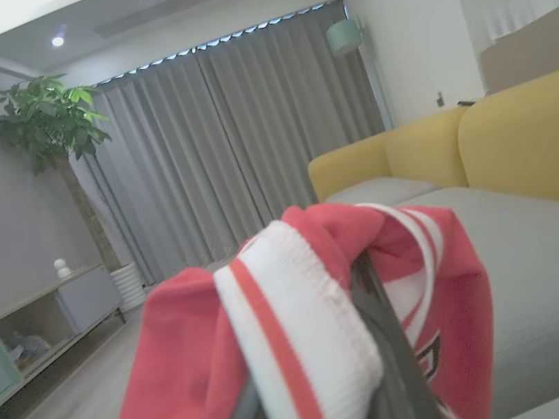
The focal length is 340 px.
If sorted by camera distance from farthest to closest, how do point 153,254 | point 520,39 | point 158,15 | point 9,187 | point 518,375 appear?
point 153,254 > point 158,15 > point 9,187 > point 520,39 > point 518,375

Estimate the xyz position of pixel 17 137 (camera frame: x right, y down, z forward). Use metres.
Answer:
(-1.897, -0.525, 2.733)

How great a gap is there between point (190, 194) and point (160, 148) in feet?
1.798

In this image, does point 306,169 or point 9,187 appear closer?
point 9,187

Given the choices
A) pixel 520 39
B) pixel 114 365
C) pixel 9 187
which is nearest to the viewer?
pixel 520 39

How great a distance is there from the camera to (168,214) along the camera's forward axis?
12.226 feet

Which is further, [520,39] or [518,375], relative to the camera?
[520,39]

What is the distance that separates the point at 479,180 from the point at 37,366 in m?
2.399

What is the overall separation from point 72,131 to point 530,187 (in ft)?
10.049

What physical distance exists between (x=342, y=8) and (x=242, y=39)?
3.479 feet

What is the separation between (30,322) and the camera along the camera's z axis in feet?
7.325

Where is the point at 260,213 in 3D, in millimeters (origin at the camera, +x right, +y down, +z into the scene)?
(-191, 43, 3682)

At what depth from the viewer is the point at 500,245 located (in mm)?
684

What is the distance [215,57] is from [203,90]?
354 mm

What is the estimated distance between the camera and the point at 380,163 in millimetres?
2693

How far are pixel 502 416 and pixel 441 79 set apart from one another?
205.1 centimetres

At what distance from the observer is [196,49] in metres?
3.552

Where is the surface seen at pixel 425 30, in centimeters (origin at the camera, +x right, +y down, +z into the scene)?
(88.6, -109.9, 198.4)

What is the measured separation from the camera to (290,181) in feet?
11.927

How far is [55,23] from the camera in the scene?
2943mm

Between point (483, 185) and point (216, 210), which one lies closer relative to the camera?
point (483, 185)

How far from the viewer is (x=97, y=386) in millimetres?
1783

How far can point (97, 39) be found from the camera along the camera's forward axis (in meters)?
3.369
